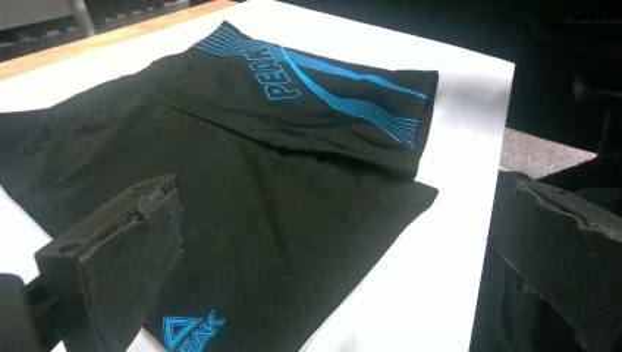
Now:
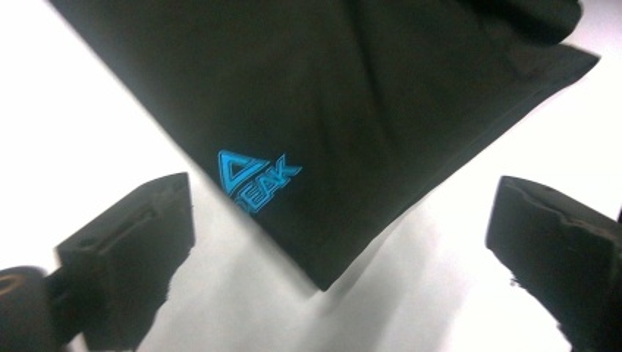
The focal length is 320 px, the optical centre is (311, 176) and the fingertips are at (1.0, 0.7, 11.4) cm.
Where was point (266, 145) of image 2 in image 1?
[199, 306]
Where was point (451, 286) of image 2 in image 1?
out of view
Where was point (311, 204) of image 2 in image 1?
[235, 347]
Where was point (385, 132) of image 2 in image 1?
[288, 277]
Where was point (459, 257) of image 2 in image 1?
out of view
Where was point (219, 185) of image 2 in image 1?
[163, 345]
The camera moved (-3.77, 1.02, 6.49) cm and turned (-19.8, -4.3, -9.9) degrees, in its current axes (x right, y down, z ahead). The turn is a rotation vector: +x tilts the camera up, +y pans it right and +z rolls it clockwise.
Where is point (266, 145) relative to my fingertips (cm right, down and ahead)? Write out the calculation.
Same point in image 1: (199, 306)
Lens distortion: small
With the camera's turn undone = (199, 306) rotated by (19.8, 4.3, 9.9) degrees = (222, 171)
Disparity in x = 222 − 266 = -44 px
Pixels from centre = 222 − 311 = -89 px
Depth = (focal length × move right − pixels from centre × move ahead) ÷ disparity = (320 × (-3.77) − (-89) × 6.49) ÷ (-44) = (-1206.4 − (-577.61)) ÷ (-44) = -628.79 ÷ (-44) = 14.3 cm
Right of the camera = (x − centre x) × depth ÷ focal length = (266 − 311) × 14.3 ÷ 320 = -2.0 cm
Down from the camera = (y − centre y) × depth ÷ focal length = (145 − 176) × 14.3 ÷ 320 = -1.4 cm
From the fingertips = (right, down, depth) − fingertips = (-2.0, -1.4, 14.3) − (1.0, 0.7, 11.4) = (-3.0, -2.1, 2.9) cm
Is that point where the fingertips would close? no
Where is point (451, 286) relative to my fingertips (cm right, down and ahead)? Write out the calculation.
Same point in image 1: out of view, so can't triangulate
Depth by eye ≈ 12.8 cm
Right of the camera = (x − centre x) × depth ÷ focal length = (451 − 311) × 12.8 ÷ 320 = 5.6 cm
Down from the camera = (y − centre y) × depth ÷ focal length = (286 − 176) × 12.8 ÷ 320 = 4.4 cm
From the fingertips = (right, down, depth) − fingertips = (5.6, 4.4, 12.8) − (1.0, 0.7, 11.4) = (4.6, 3.7, 1.4) cm
Is that point where the fingertips would close? no
